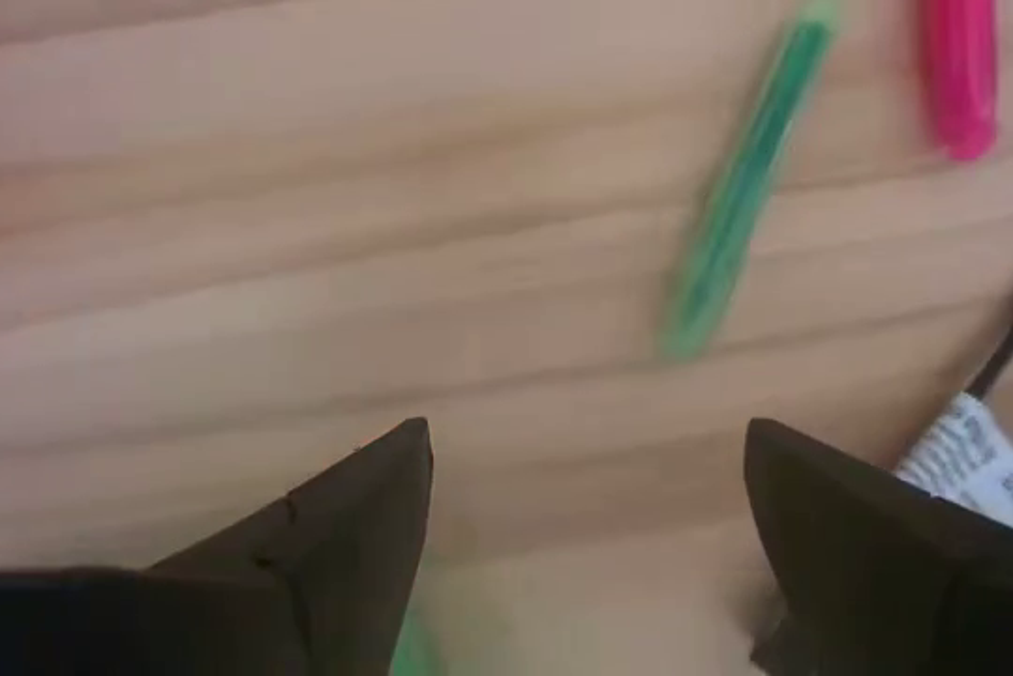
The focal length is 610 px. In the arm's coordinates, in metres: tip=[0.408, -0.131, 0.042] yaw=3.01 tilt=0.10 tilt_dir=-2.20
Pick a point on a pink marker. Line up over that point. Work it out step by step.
Pink marker: at (957, 76)
Going straight down, the gripper lands at: (566, 361)
Gap right in the picture ≈ 0.092 m
Gap up in the picture ≈ 0.070 m
Picture right, in the arm's axes = (cos(yaw), sin(yaw)) = (cos(3.01), sin(3.01)) = (-0.991, 0.131)
Picture up, in the arm's axes = (-sin(yaw), cos(yaw)) = (-0.131, -0.991)
Move = gap right · picture right + gap up · picture up = 0.092 · (-0.991, 0.131) + 0.070 · (-0.131, -0.991) = (-0.100, -0.057) m
Target = tip + move = (0.408, -0.131) + (-0.100, -0.057) = (0.308, -0.188) m
Length of the move = √((-0.100)² + (-0.057)²) = 0.115 m
Lined up already (within 0.02 m)? 0.115 ≥ 0.02, so no
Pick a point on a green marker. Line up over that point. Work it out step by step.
Green marker: at (747, 179)
Going straight down, the gripper lands at: (566, 361)
Gap right in the picture ≈ 0.043 m
Gap up in the picture ≈ 0.046 m
Picture right, in the arm's axes = (cos(yaw), sin(yaw)) = (cos(3.01), sin(3.01)) = (-0.991, 0.131)
Picture up, in the arm's axes = (-sin(yaw), cos(yaw)) = (-0.131, -0.991)
Move = gap right · picture right + gap up · picture up = 0.043 · (-0.991, 0.131) + 0.046 · (-0.131, -0.991) = (-0.049, -0.040) m
Target = tip + move = (0.408, -0.131) + (-0.049, -0.040) = (0.359, -0.171) m
Length of the move = √((-0.049)² + (-0.040)²) = 0.063 m
Lined up already (within 0.02 m)? 0.063 ≥ 0.02, so no
